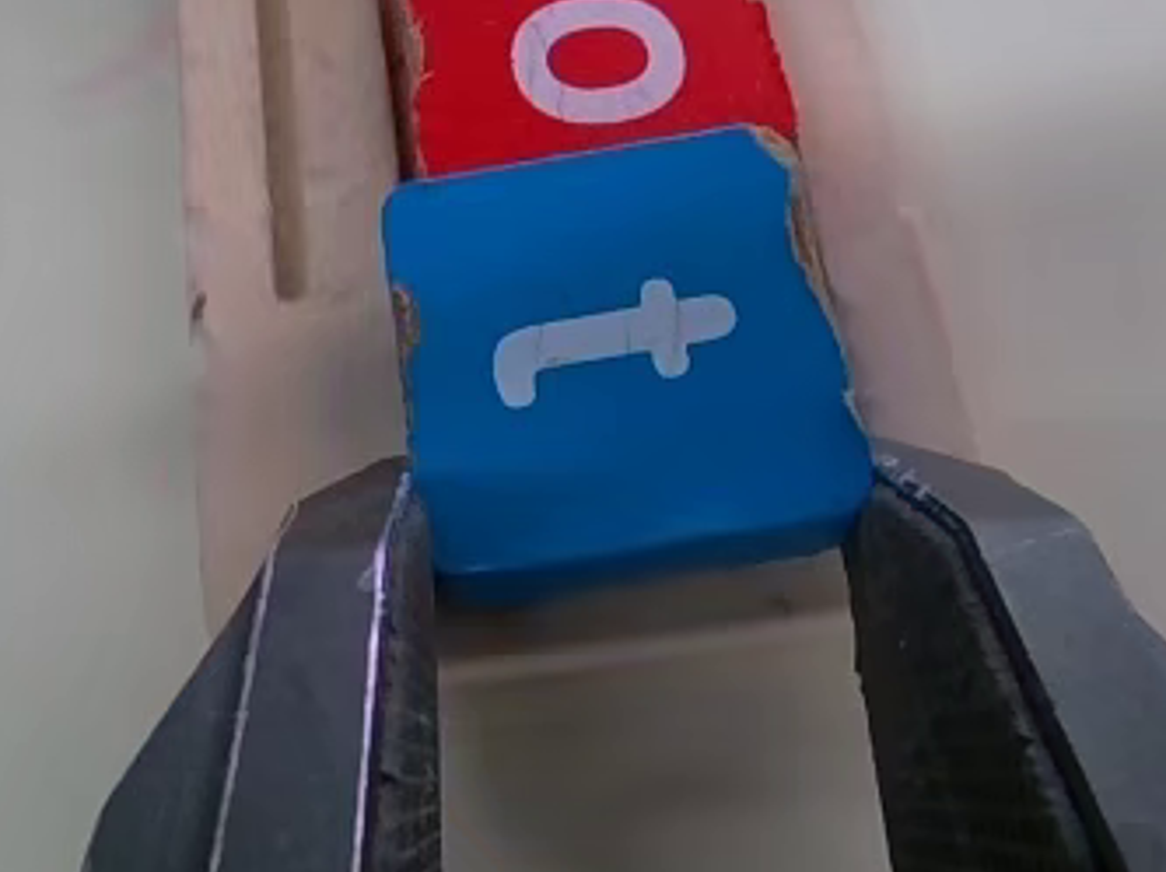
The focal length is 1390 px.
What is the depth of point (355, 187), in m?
0.119
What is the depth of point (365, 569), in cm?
7.8
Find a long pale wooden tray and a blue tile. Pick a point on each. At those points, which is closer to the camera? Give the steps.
Long pale wooden tray: at (288, 131), depth ≈ 12.1 cm
Blue tile: at (625, 376), depth ≈ 9.6 cm
Depths: 9.6 < 12.1
Closer to the camera: blue tile
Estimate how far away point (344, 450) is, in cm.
10.7
